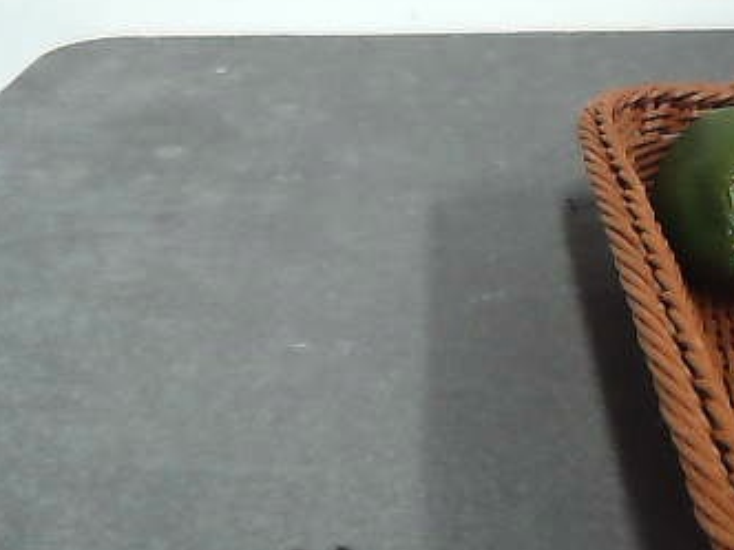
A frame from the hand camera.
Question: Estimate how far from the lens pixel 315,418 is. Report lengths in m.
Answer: 0.34m

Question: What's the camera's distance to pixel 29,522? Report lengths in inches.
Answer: 11in

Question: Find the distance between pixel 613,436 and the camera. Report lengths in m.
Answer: 0.33m

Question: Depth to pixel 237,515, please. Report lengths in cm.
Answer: 29cm

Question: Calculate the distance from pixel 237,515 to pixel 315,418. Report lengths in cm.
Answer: 5cm

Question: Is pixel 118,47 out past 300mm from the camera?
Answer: Yep

